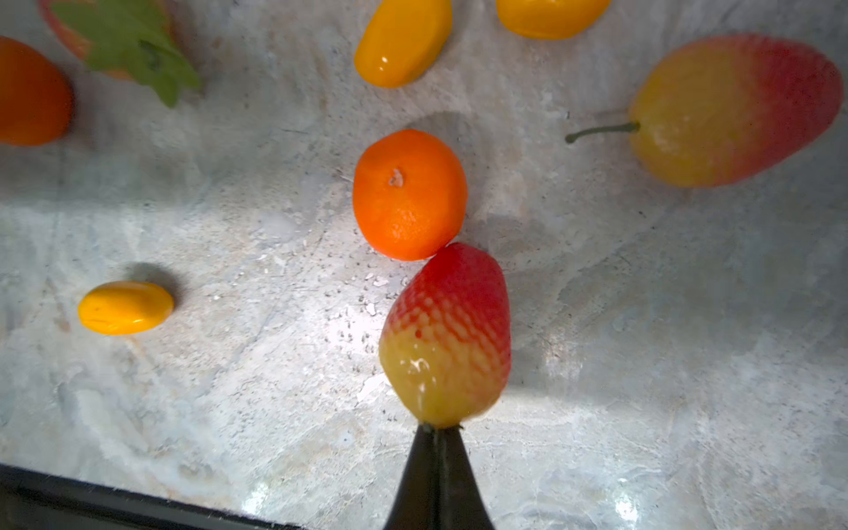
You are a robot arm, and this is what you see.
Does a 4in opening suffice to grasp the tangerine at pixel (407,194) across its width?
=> yes
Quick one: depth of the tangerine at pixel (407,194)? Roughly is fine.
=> Somewhere near 4in.
